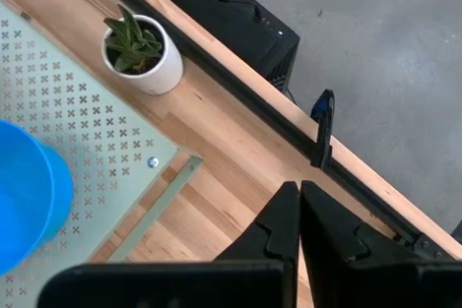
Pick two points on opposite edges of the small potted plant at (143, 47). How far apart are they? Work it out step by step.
Physical size ≈ 7.2 cm
Opposite edges: (123, 77), (160, 24)
Apparent size = √((160 - 123)² + (77 - 24)²) = 65 px
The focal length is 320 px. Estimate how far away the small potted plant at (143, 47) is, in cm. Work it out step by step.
Depth = focal length · physical size / apparent size = 320 · 7.2 / 65 = 35.4 cm
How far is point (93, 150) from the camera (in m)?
0.281
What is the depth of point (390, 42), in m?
1.312
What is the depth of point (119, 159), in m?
0.280
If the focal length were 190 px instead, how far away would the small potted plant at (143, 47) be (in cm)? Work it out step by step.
Depth = focal length · physical size / apparent size = 190 · 7.2 / 65 = 21.0 cm
